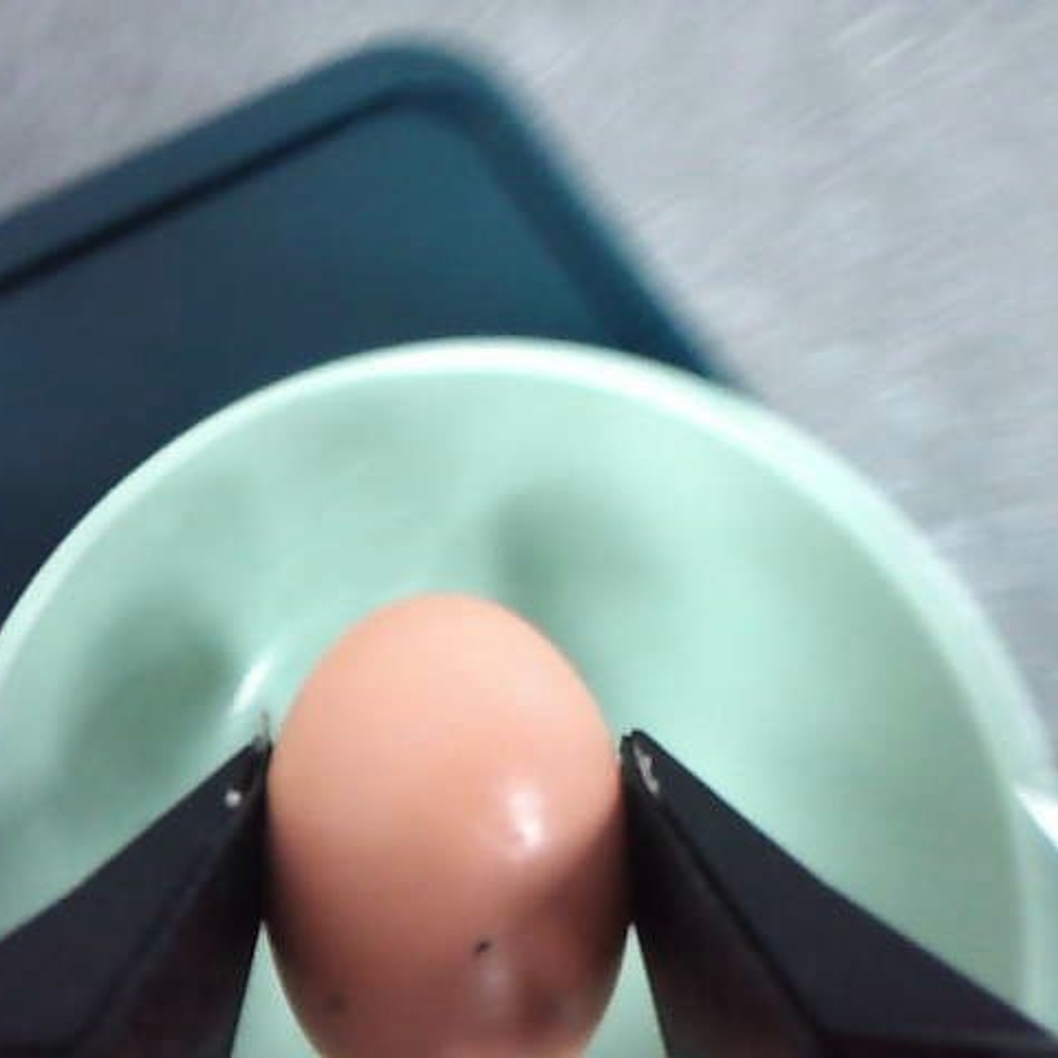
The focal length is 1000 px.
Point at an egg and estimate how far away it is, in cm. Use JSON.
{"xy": [450, 893], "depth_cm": 10.0}
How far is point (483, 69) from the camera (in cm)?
21.0
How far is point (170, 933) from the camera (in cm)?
8.5
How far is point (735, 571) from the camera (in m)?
0.151
